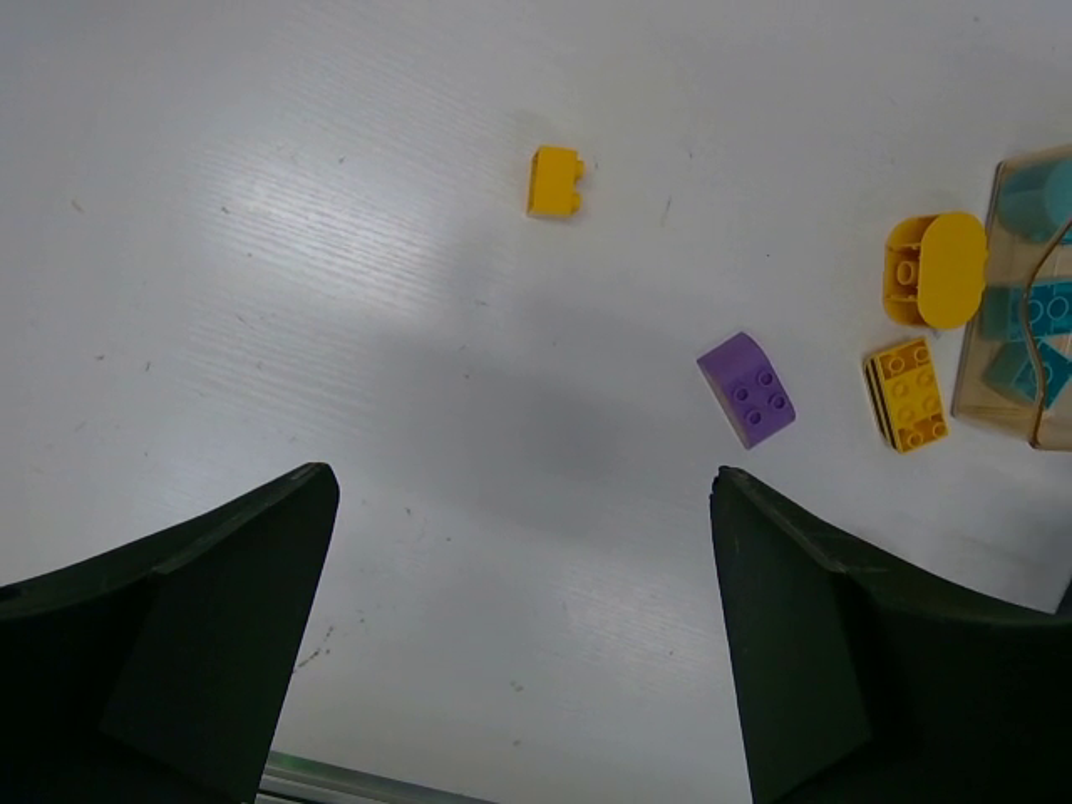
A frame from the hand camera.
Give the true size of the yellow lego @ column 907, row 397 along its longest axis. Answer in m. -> 0.062 metres
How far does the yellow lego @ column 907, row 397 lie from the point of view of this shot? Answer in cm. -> 37.9 centimetres
